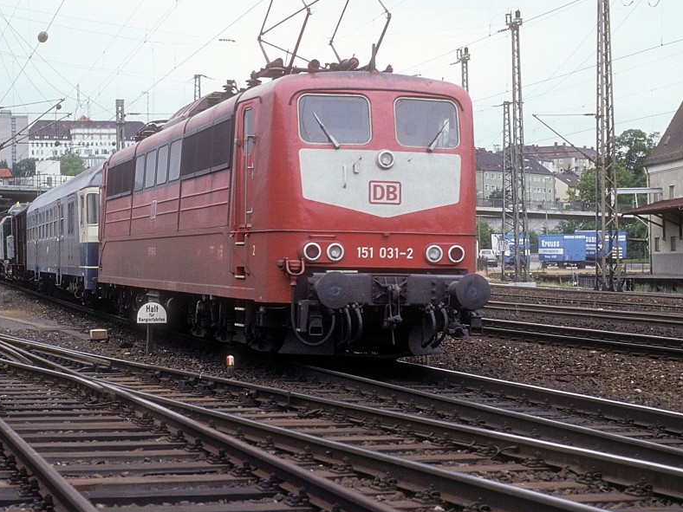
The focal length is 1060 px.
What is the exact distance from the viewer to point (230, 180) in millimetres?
12384

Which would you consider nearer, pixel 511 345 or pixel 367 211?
pixel 367 211

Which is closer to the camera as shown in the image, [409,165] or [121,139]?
[409,165]

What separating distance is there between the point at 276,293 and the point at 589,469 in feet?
17.6

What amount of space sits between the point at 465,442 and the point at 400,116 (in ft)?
16.9

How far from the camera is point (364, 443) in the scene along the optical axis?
25.8 feet

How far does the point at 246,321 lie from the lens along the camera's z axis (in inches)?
492

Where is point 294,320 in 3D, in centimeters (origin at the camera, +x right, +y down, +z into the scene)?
(-50, 68, 1118)

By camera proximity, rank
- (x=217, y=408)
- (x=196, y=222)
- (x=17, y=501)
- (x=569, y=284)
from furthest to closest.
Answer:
(x=569, y=284) > (x=196, y=222) > (x=217, y=408) > (x=17, y=501)

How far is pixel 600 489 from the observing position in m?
6.26

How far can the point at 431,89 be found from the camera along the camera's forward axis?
479 inches

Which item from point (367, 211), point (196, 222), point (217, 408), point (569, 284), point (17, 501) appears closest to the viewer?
point (17, 501)

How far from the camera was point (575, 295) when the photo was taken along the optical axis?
3024 centimetres

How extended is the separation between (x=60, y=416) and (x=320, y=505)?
177 inches

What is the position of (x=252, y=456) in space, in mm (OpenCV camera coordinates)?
(-574, 1298, 6851)

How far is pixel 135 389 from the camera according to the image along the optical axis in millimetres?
11171

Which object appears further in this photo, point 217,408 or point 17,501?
point 217,408

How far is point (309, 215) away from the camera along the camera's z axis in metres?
11.4

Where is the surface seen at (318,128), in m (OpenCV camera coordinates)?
(-0.25, -1.41, 11.64)

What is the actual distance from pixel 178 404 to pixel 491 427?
2805 millimetres

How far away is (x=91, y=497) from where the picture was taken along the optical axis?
6.03m

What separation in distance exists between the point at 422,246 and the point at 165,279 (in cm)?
524

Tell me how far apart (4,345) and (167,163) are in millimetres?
3895
